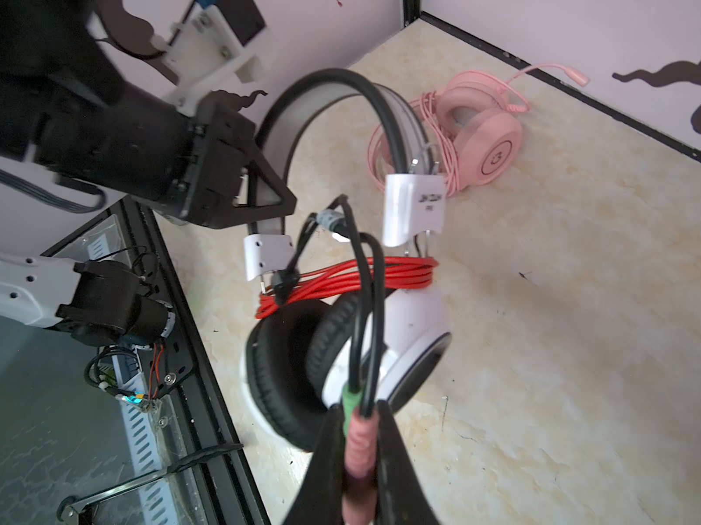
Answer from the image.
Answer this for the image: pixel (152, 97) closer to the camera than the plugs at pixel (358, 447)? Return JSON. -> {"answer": false}
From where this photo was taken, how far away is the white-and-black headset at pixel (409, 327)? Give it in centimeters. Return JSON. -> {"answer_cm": 15.4}
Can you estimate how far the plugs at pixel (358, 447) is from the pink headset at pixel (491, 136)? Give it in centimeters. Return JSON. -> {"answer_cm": 39.7}
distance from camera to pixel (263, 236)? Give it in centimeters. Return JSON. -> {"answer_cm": 23.9}
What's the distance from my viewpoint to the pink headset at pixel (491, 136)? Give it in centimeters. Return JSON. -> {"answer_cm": 36.9}
